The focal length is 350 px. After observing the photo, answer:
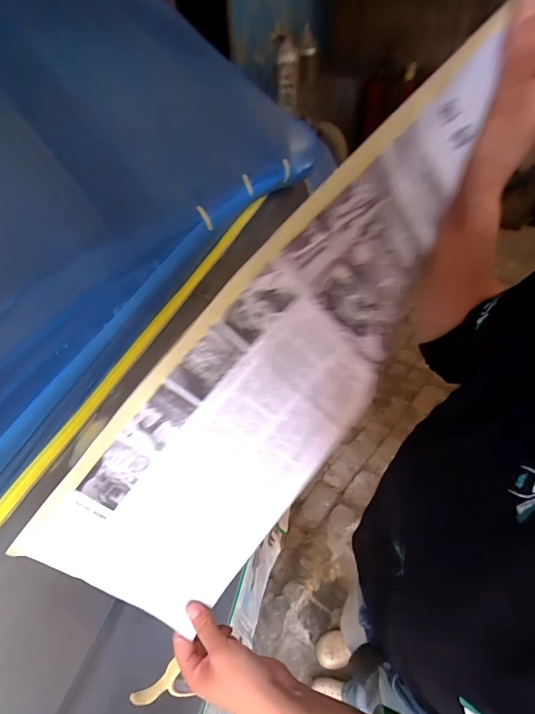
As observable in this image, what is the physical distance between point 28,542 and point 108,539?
0.067m

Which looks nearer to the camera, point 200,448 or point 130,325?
point 200,448

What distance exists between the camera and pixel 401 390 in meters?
1.973

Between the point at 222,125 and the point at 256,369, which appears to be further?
the point at 222,125

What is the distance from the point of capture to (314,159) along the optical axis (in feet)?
3.951

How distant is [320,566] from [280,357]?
1.314m

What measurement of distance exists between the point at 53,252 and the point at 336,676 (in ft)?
4.711

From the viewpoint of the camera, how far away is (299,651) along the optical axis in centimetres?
105.6

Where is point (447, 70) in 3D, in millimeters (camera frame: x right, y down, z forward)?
(110, -172, 257)

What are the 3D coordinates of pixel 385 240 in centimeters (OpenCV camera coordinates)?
(9.5, -8.9, 30.9)

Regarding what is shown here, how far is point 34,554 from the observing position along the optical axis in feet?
0.906

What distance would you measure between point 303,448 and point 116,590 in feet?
0.779

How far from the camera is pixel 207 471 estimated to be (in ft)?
1.097

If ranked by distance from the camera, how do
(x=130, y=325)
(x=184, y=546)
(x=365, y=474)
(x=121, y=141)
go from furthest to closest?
(x=365, y=474), (x=121, y=141), (x=130, y=325), (x=184, y=546)

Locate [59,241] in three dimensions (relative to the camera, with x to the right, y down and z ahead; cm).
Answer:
(-33.5, -17.4, 58.3)

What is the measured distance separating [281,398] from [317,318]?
8.2cm

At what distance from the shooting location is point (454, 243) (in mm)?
360

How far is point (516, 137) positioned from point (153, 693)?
59.9 cm

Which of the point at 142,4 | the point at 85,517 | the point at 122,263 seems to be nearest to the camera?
the point at 85,517

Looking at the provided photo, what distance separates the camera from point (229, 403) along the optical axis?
323 millimetres

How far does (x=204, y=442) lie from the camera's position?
12.83 inches

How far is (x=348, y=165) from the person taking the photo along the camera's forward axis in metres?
0.266

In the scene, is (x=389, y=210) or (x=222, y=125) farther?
(x=222, y=125)
